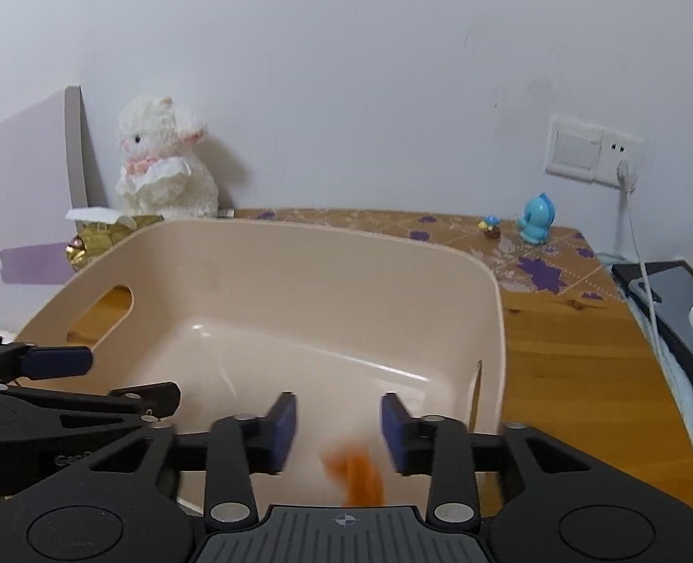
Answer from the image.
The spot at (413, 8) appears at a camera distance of 41 cm.
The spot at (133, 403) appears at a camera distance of 14 cm.
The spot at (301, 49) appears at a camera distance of 47 cm.
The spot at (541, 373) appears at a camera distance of 30 cm.
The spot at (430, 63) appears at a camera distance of 45 cm.
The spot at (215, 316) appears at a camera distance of 36 cm.
